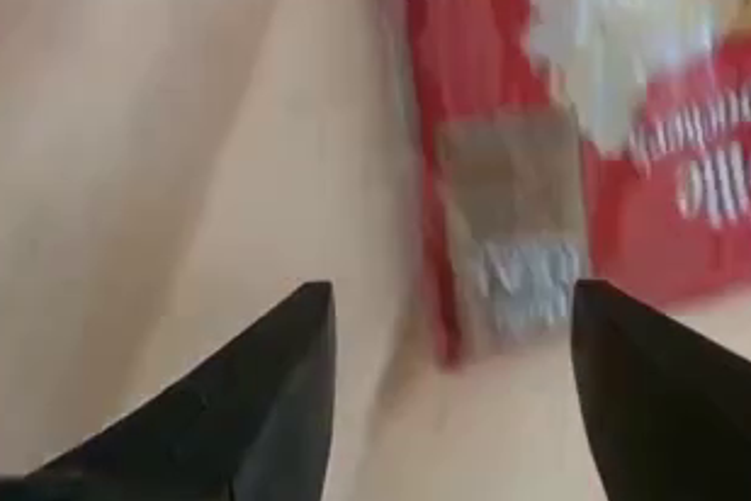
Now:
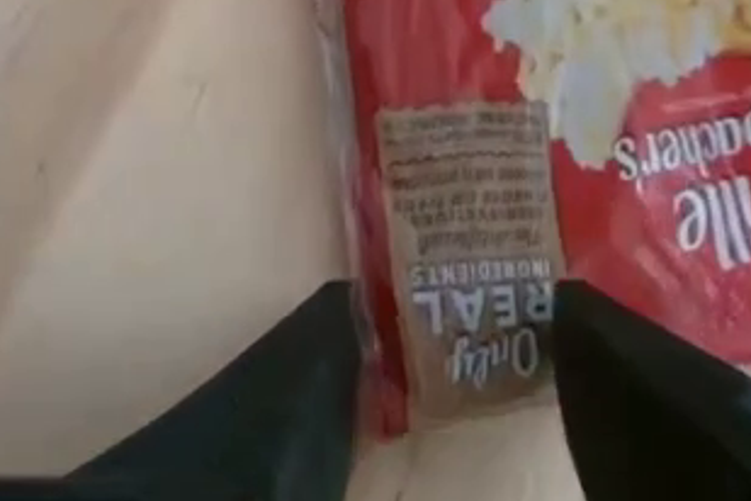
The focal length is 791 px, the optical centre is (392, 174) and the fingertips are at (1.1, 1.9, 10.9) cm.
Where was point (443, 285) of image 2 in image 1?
[489, 260]
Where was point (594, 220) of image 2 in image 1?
[610, 197]
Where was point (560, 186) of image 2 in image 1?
[584, 172]
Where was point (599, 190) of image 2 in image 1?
[615, 172]
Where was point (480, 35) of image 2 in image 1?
[517, 51]
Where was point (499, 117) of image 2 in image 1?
[533, 120]
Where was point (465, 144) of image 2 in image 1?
[506, 141]
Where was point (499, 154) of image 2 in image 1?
[533, 152]
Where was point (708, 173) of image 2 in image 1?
[706, 146]
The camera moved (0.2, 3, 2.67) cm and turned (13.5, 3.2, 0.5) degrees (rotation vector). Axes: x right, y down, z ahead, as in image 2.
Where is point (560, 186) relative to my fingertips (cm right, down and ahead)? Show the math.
Same point in image 1: (584, 172)
Lens distortion: small
Corrected for the turn = (584, 172) rotated by (-13.5, -3.2, -0.5) degrees = (543, 359)
Parallax in y = 359 - 186 = 173 px
Pixels from centre = 359 - 174 = 185 px
Depth = (focal length × move down - pixels from centre × move ahead) / parallax = (791 × 3 - 185 × 2.67) / 173 = (2373 - 493.95) / 173 = 1879.05 / 173 = 10.9 cm
Right of the camera = (x - centre x) × depth / focal length = (560 - 392) × 10.9 / 791 = 2.3 cm
Down from the camera = (y - centre y) × depth / focal length = (186 - 174) × 10.9 / 791 = 0.2 cm
From the fingertips = (right, down, depth) - fingertips = (2.3, 0.2, 10.9) - (1.1, 1.9, 10.9) = (1.2, -1.7, 0.0) cm
Between the fingers? maybe
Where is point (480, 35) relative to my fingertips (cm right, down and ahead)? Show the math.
Same point in image 1: (517, 51)
Lens distortion: small
Corrected for the turn = (517, 51) rotated by (-13.5, -3.2, -0.5) degrees = (471, 238)
Parallax in y = 238 - 35 = 203 px
Pixels from centre = 238 - 174 = 64 px
Depth = (focal length × move down - pixels from centre × move ahead) / parallax = (791 × 3 - 64 × 2.67) / 203 = (2373 - 170.88) / 203 = 2202.12 / 203 = 10.8 cm
Right of the camera = (x - centre x) × depth / focal length = (480 - 392) × 10.8 / 791 = 1.2 cm
Down from the camera = (y - centre y) × depth / focal length = (35 - 174) × 10.8 / 791 = -1.9 cm
From the fingertips = (right, down, depth) - fingertips = (1.2, -1.9, 10.8) - (1.1, 1.9, 10.9) = (0.1, -3.8, -0.1) cm
Between the fingers? no
